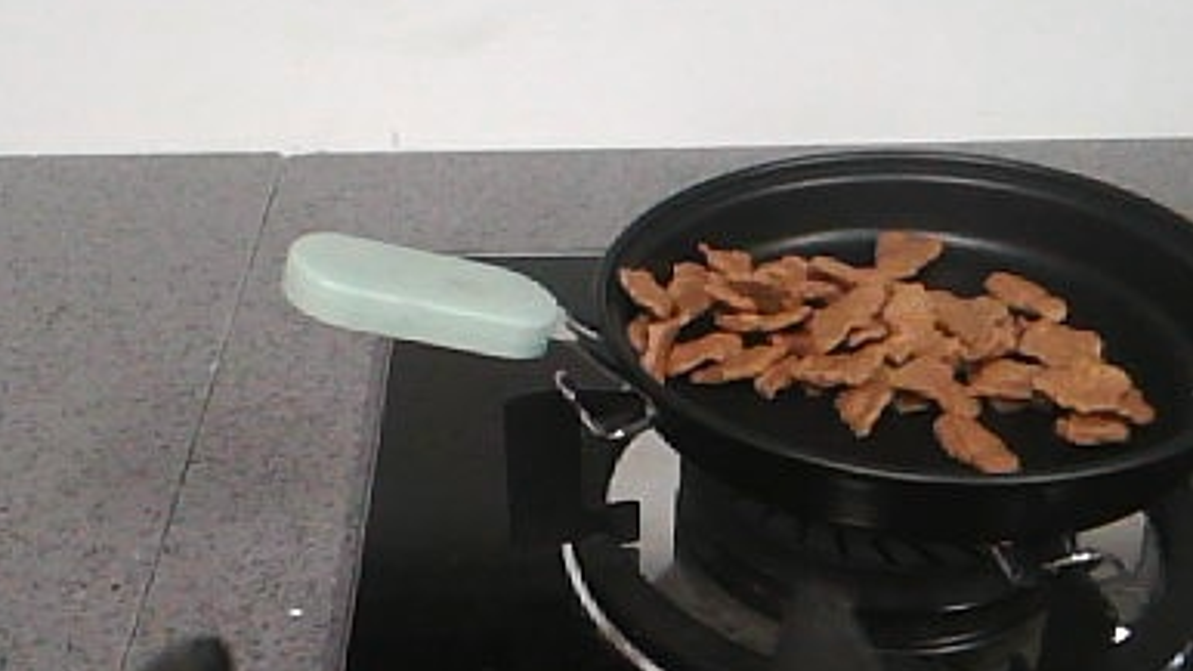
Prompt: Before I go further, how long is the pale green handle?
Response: About 6.5 cm

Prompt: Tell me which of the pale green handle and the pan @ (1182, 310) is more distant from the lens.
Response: The pan

